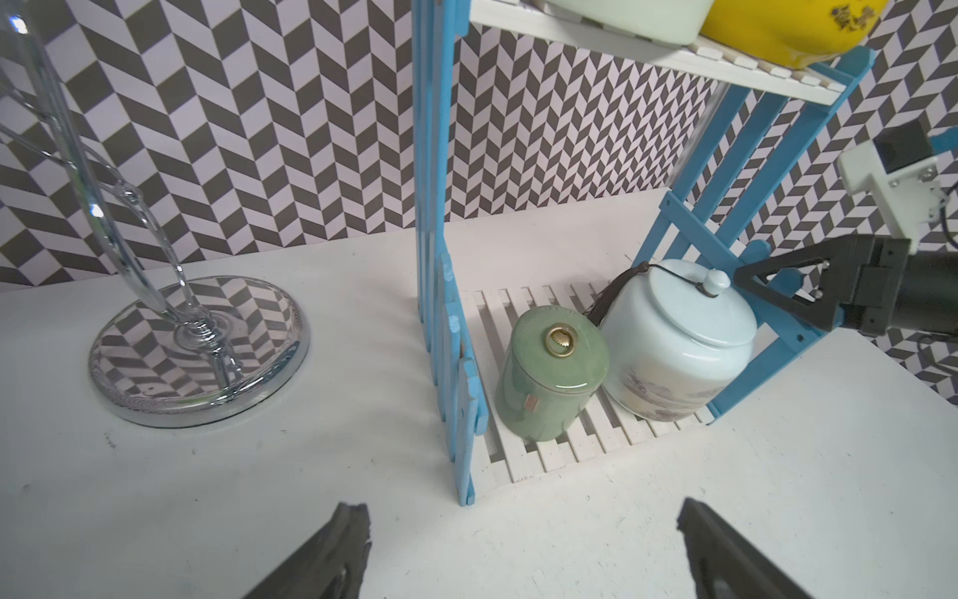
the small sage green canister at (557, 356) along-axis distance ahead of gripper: 15.9 centimeters
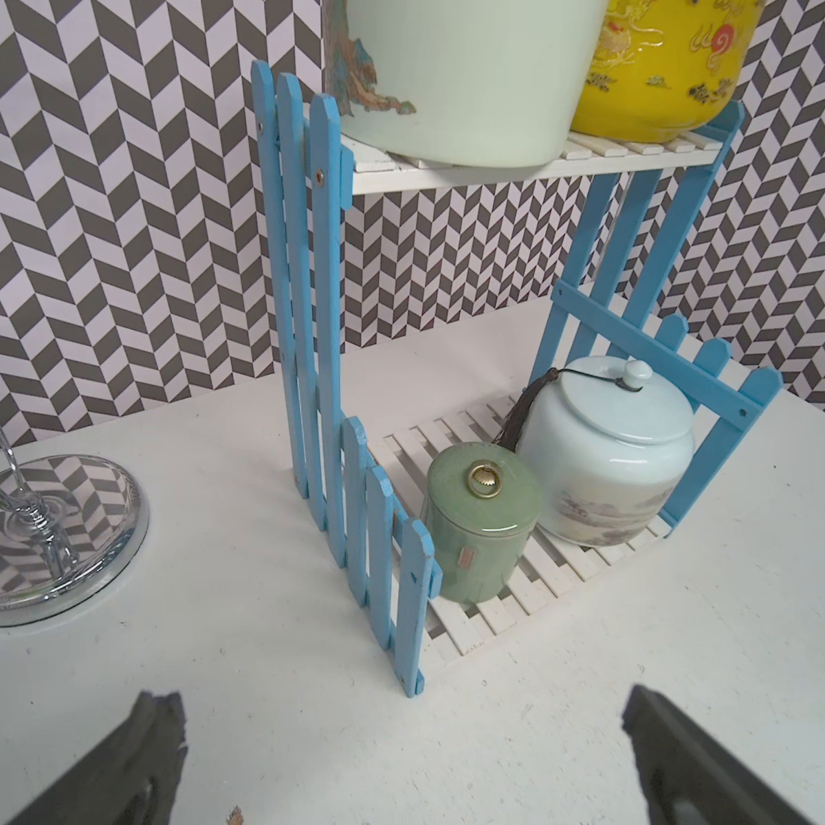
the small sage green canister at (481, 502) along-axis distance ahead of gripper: 20.3 centimeters
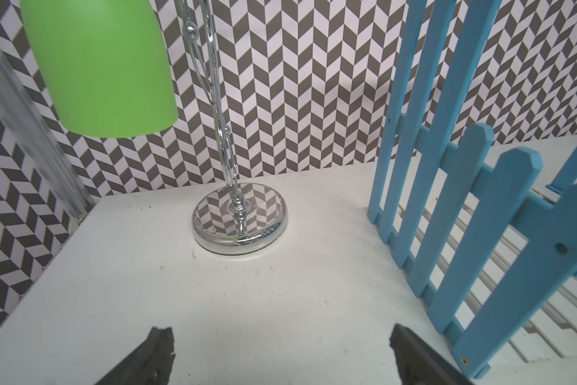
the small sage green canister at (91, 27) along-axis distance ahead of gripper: 9.6 centimeters
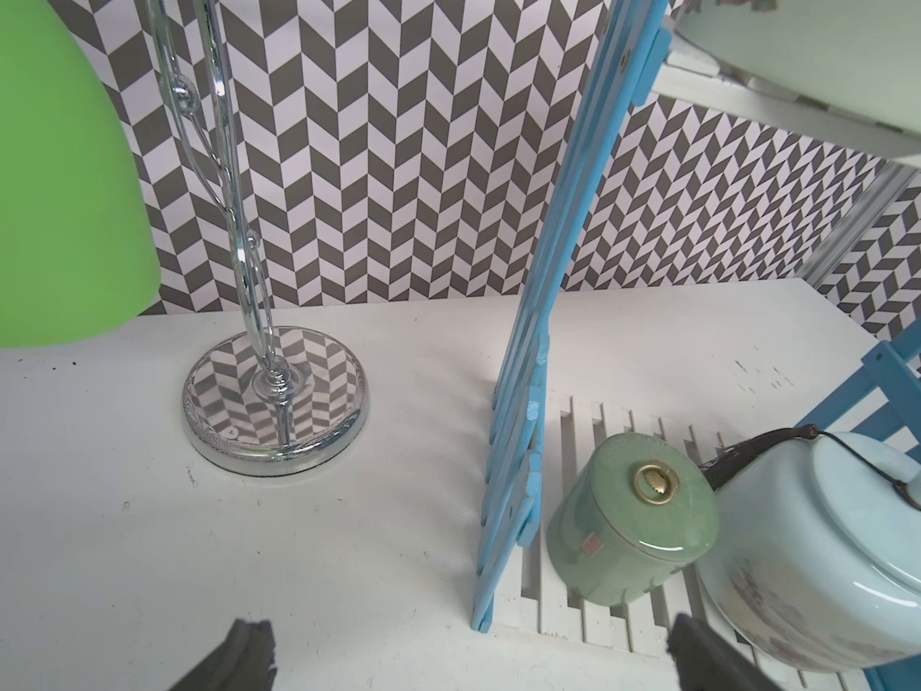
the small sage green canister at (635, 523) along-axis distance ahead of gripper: 12.0 centimeters
